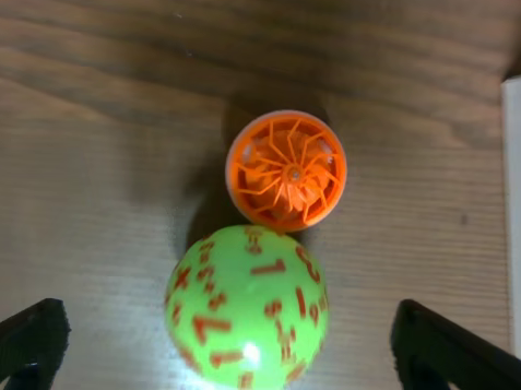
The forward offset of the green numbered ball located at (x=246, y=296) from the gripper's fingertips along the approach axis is 20 millimeters.
